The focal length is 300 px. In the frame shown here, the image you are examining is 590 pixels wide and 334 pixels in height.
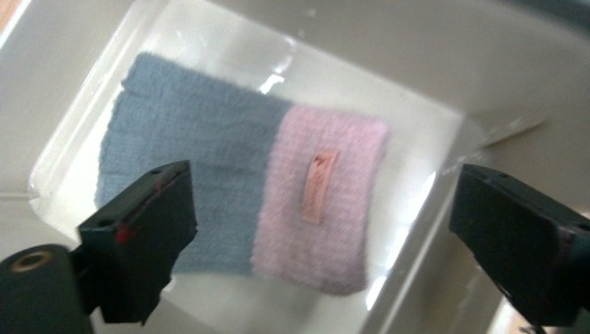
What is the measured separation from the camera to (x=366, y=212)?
4.76 inches

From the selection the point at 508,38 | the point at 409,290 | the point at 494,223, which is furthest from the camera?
the point at 409,290

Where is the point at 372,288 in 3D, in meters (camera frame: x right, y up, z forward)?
(0.042, -0.065, 0.162)

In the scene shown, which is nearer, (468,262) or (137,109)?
(468,262)

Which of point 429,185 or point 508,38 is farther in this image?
point 429,185

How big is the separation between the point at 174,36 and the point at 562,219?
8.41 inches

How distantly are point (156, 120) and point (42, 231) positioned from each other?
0.10 m

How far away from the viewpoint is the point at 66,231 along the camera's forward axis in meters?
0.18

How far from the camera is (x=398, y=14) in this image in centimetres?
13.3

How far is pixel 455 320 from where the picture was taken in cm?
13.7

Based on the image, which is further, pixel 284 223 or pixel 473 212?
pixel 284 223

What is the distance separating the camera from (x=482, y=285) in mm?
132

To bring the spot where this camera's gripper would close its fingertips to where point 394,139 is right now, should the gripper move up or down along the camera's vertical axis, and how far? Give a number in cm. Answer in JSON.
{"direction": "up", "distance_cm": 2.3}

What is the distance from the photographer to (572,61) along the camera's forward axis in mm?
109

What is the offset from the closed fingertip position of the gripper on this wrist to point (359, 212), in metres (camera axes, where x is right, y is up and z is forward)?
(0.016, -0.010, 0.007)

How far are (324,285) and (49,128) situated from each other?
192 millimetres

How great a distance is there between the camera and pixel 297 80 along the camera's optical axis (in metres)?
0.18

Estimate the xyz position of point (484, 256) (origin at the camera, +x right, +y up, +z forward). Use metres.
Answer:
(0.051, -0.024, 0.081)

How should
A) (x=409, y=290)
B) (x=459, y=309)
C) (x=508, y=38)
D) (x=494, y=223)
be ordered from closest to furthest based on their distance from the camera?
1. (x=494, y=223)
2. (x=508, y=38)
3. (x=459, y=309)
4. (x=409, y=290)

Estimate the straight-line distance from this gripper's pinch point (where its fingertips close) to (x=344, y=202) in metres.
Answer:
0.02

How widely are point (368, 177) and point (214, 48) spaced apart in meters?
0.13

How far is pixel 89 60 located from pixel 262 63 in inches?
4.41

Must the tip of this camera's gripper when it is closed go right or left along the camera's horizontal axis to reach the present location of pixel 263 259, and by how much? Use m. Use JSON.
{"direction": "left", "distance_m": 0.024}

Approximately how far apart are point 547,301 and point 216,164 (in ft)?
0.45

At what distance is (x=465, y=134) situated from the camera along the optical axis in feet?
0.55

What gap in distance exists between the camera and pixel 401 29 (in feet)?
0.46

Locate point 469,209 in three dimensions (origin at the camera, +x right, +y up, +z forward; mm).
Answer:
(50, -12, 86)
